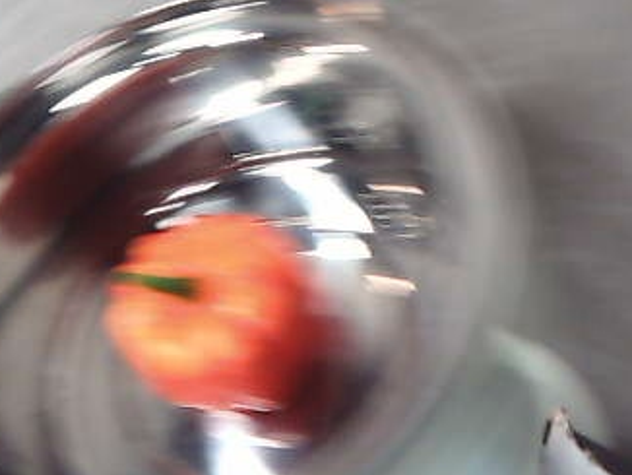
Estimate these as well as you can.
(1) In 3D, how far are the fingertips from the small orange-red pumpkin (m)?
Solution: 0.183 metres
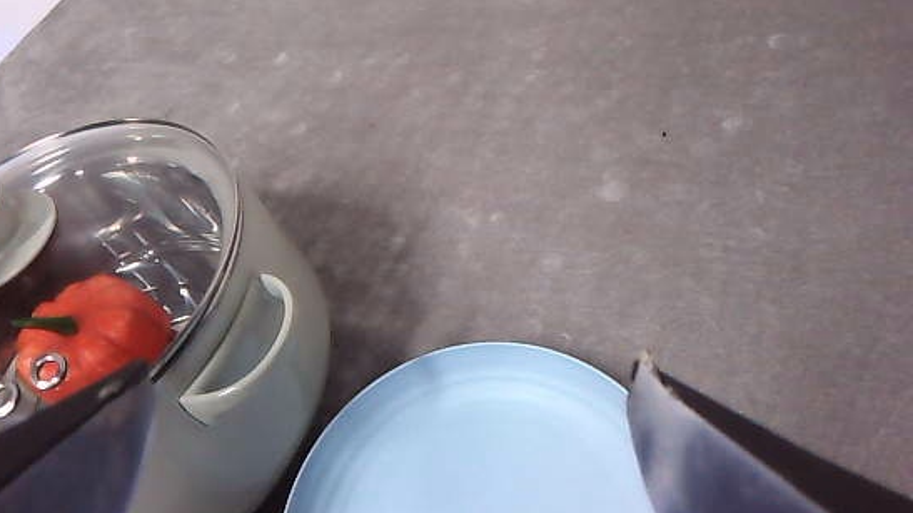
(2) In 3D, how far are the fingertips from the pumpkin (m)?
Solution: 0.309 metres
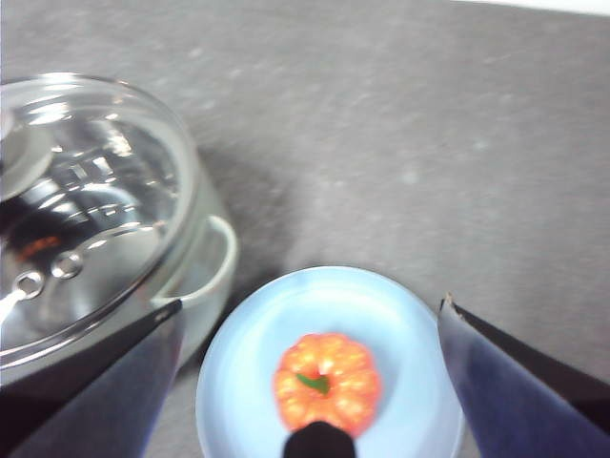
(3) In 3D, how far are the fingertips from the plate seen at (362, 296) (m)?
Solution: 0.252 metres
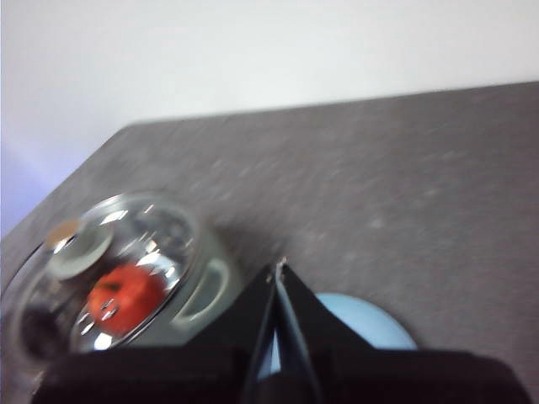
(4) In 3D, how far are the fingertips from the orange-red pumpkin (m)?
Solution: 0.325 metres
